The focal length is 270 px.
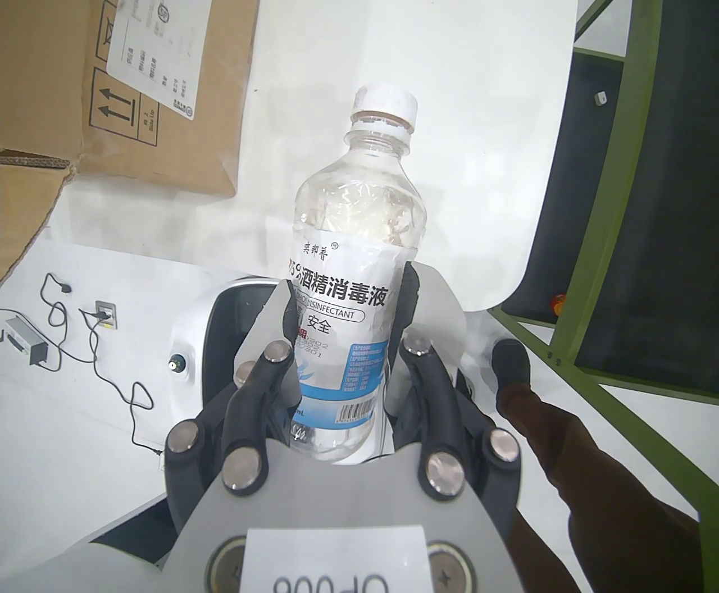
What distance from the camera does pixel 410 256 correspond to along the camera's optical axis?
0.393 ft

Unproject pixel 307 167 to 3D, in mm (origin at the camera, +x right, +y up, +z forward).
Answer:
(-40, 126, 271)

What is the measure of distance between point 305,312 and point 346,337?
0.021m

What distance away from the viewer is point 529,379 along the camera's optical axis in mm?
811

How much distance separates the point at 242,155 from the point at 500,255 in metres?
0.282

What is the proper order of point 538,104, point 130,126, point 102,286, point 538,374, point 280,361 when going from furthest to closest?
point 102,286 > point 538,374 > point 538,104 > point 130,126 > point 280,361

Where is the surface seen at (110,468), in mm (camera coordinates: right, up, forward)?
(-1278, -956, 1387)

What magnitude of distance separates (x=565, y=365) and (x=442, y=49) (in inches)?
17.38

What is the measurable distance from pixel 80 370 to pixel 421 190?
1.815 metres

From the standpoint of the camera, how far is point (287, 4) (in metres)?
0.239

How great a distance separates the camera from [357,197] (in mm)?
106

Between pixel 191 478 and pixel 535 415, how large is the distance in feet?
2.721

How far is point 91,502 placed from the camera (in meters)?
1.492

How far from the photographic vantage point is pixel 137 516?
17.26 inches

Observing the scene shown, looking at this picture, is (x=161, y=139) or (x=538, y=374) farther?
(x=538, y=374)

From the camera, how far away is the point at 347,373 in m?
0.122

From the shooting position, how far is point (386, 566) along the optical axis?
0.147 ft

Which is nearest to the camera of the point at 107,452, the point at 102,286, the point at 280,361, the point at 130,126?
the point at 280,361

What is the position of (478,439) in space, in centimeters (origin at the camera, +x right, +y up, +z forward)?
(3.5, -3.9, 6.9)

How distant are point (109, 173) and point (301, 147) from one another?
16.3 centimetres

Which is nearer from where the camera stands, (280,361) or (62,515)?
(280,361)

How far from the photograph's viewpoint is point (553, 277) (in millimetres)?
631

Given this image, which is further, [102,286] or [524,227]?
[102,286]
